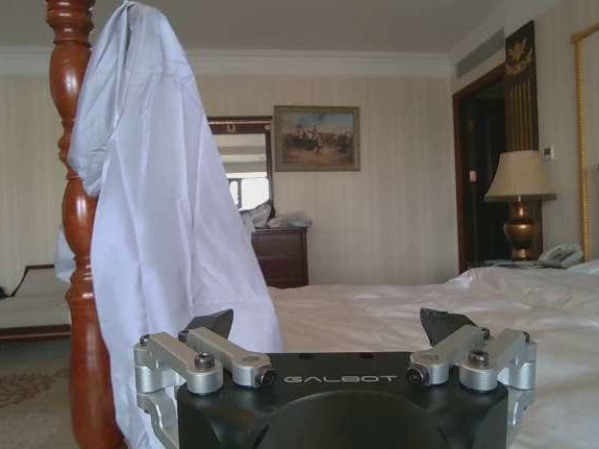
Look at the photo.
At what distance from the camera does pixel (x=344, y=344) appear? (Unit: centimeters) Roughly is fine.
100 cm, roughly.
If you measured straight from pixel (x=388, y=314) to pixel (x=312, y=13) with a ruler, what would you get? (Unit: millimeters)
The distance is about 2639 mm.
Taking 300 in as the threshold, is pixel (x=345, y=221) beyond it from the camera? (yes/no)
no
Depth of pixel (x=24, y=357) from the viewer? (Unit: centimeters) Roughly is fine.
307 cm from the camera.
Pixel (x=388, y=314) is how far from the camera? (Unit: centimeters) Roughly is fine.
Maybe 136 cm.
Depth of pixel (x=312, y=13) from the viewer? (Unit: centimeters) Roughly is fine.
Its depth is about 314 cm.
